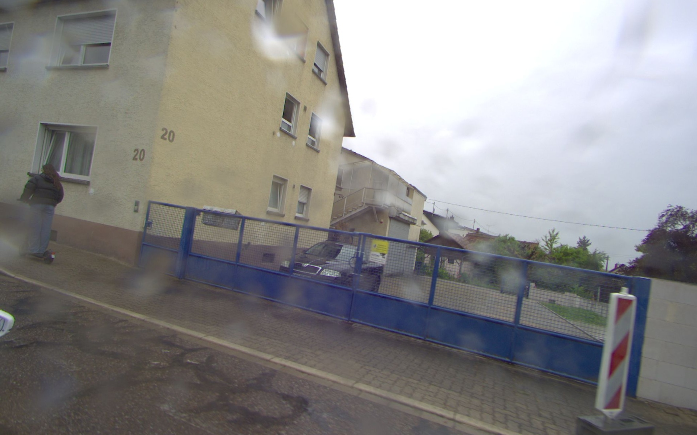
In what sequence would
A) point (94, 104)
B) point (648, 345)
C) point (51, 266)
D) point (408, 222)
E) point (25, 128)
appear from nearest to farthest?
point (648, 345), point (51, 266), point (94, 104), point (25, 128), point (408, 222)

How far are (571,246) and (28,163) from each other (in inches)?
1826

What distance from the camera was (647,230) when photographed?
34.5 meters

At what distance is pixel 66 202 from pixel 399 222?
64.4 ft

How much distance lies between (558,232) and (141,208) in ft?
145

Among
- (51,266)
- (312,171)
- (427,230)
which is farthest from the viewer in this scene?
(427,230)

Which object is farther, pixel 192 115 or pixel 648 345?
pixel 192 115

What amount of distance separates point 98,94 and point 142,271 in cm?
459

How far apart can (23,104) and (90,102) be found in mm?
2904

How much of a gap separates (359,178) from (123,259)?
1664cm

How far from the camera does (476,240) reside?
184 ft

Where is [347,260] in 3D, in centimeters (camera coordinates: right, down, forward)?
(-5, 56, 633)

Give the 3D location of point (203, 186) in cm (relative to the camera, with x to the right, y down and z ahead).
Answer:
(-398, -108, 971)

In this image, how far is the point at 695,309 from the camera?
450 cm

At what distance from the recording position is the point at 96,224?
8.71 metres

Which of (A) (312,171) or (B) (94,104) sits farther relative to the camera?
(A) (312,171)

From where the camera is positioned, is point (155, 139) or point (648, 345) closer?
point (648, 345)

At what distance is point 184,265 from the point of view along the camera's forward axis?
7657 millimetres

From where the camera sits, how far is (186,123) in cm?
892

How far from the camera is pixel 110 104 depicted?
8832 millimetres

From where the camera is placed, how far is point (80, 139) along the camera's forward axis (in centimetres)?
994

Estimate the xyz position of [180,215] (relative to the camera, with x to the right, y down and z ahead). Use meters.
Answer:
(-4.31, -0.30, 9.12)

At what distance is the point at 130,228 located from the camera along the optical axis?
8.26 m
